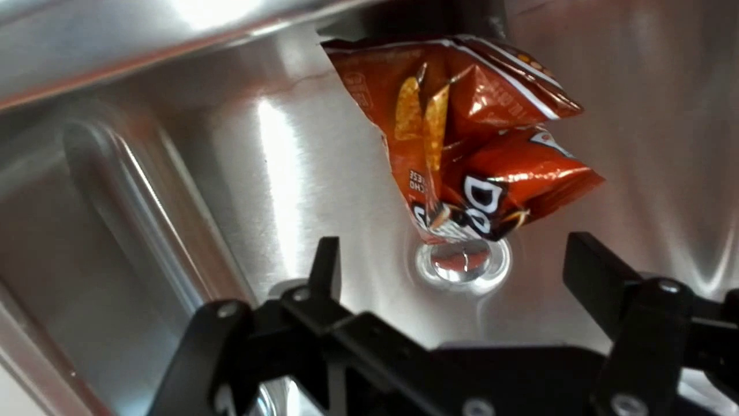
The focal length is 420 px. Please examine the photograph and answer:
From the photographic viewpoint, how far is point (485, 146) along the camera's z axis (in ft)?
0.62

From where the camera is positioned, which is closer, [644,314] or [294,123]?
[644,314]

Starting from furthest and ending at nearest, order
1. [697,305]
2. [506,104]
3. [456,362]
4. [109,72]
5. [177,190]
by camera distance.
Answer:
[177,190] → [506,104] → [109,72] → [697,305] → [456,362]

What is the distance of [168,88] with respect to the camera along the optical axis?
0.26m

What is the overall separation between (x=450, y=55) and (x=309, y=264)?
0.609 feet

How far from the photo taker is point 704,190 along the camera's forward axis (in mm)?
248

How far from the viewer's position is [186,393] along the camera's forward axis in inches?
3.23

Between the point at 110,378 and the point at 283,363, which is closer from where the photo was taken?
the point at 283,363

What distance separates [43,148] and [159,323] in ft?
0.44

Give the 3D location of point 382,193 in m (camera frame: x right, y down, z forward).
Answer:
(0.006, -0.010, 0.275)

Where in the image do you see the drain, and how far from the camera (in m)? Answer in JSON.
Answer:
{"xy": [461, 272], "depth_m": 0.296}

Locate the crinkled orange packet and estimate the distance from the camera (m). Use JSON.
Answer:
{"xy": [462, 126], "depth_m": 0.186}

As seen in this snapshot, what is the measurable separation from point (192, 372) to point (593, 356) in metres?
0.09

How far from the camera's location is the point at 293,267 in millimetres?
311

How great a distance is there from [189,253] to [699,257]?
0.34 metres

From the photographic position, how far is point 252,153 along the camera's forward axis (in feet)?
0.90

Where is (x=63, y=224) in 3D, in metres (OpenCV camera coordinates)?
(-0.172, 0.009, 0.235)

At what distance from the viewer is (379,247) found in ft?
0.96

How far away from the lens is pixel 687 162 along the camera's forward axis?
0.794ft
